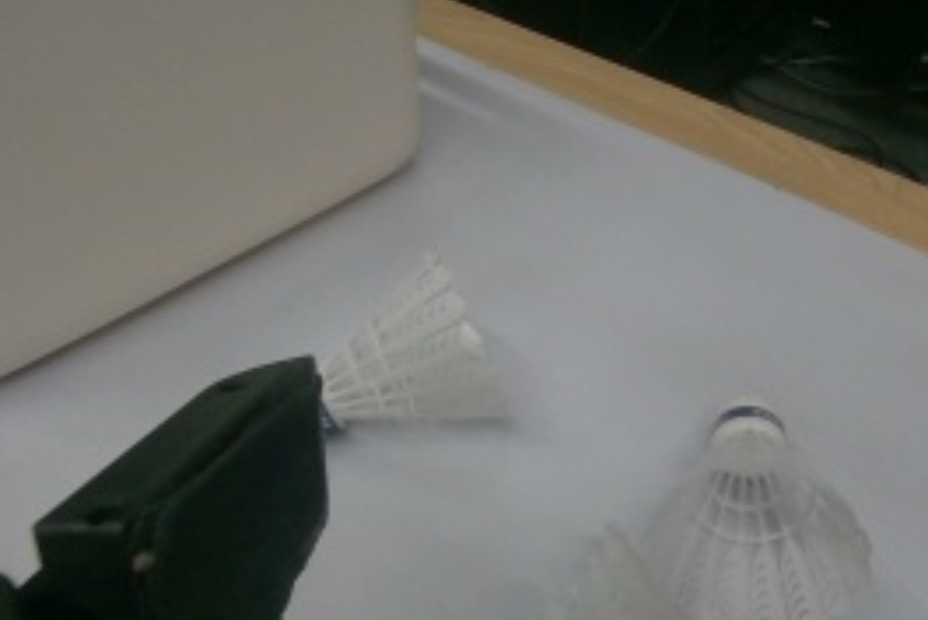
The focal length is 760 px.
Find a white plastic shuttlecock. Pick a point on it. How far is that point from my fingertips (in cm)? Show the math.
Where the fingertips would meet: at (632, 400), depth ≈ 11.2 cm
White plastic shuttlecock: at (758, 541), depth ≈ 24.8 cm
Ahead = object depth - fingertip depth = 24.8 - 11.2 = 13.6 cm
Right of the fingertips ≈ 5.2 cm
Down from the fingertips ≈ 5.4 cm
Distance = √(ahead² + right² + down²) = √(13.6² + 5.2² + 5.4²) = 15.5 cm
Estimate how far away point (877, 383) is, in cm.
31.2
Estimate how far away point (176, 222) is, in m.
0.287
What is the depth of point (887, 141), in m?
1.712
